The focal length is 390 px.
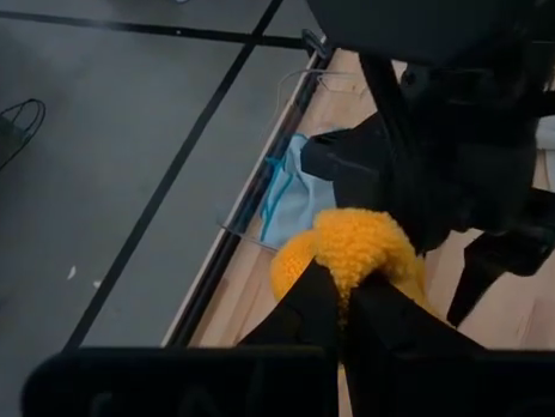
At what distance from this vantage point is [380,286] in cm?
8.2

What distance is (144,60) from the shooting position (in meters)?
2.49

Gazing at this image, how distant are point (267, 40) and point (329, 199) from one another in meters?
1.88

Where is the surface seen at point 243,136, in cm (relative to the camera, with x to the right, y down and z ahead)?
(-16.2, -35.1, 189.8)

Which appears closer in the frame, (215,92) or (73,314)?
(73,314)

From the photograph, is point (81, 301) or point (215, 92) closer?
point (81, 301)

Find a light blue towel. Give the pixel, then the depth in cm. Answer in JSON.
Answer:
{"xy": [293, 198], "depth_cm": 54.0}

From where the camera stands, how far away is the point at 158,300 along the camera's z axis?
1642 mm

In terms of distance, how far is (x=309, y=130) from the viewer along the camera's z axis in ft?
2.09

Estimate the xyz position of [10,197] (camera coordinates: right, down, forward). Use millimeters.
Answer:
(-1530, -65, 2319)

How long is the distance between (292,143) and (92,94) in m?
2.35

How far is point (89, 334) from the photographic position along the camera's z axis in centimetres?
168.8

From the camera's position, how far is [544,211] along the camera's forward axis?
0.527 ft

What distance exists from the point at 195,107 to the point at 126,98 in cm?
53.1

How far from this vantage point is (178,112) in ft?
7.05

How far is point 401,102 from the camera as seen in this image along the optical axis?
13.7 cm

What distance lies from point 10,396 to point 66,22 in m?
2.65

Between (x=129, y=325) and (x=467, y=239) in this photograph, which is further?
(x=129, y=325)
